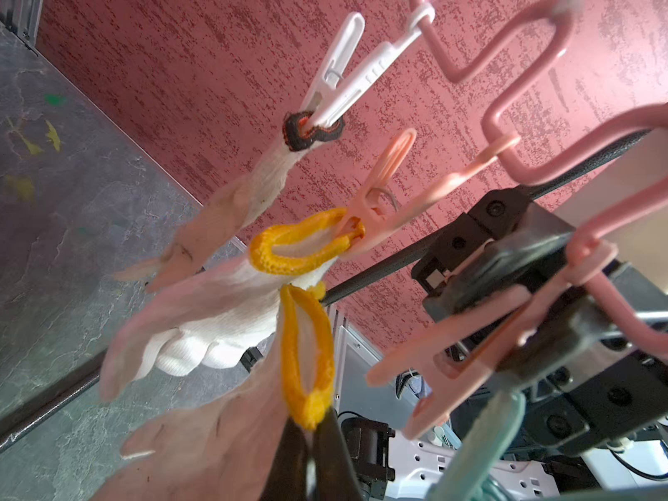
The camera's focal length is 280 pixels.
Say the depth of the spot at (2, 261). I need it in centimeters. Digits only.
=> 27.2
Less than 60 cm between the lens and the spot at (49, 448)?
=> yes
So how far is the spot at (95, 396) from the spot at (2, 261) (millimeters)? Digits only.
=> 169
